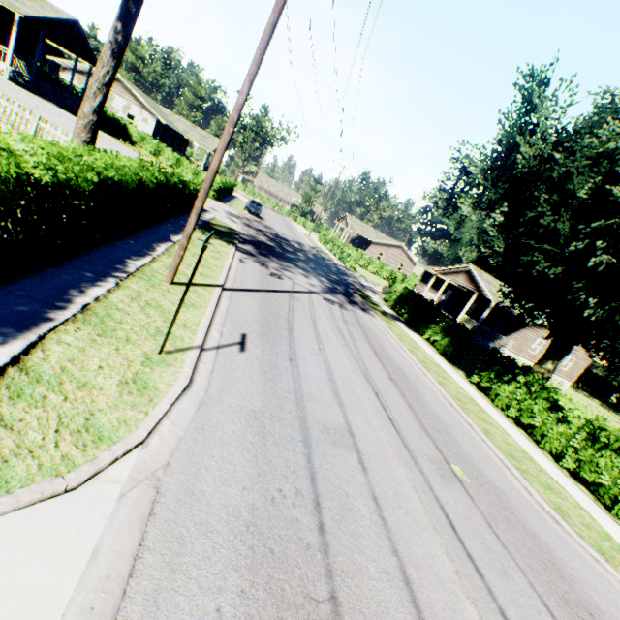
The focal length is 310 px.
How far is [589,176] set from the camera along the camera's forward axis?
34.7 ft

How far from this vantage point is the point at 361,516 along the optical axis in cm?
451

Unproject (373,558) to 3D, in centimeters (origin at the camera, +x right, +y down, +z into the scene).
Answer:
(82, 320, 400)

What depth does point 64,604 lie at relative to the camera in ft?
7.68

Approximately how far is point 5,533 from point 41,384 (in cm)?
176

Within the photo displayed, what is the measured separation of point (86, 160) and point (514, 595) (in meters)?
11.9

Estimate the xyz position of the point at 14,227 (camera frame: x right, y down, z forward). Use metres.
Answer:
(-4.72, -1.32, 4.95)

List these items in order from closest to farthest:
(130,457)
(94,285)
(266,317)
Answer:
1. (130,457)
2. (94,285)
3. (266,317)

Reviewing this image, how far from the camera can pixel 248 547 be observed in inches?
132

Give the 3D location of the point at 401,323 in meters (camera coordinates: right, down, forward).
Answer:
(6.07, 0.87, 20.56)

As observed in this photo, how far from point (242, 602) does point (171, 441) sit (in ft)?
6.37

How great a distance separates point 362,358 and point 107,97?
1249 centimetres

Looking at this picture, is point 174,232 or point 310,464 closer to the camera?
point 310,464

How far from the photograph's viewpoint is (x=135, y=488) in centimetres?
333

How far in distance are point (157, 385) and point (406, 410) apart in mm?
6609

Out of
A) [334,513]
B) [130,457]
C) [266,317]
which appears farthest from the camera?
[266,317]

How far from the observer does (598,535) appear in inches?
293

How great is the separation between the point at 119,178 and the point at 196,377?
21.8ft

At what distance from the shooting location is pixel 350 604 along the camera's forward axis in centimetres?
335

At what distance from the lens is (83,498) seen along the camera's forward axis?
302 cm

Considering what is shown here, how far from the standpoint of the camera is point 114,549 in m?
2.78

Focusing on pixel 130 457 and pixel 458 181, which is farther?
pixel 458 181

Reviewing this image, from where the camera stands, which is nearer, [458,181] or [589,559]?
[589,559]
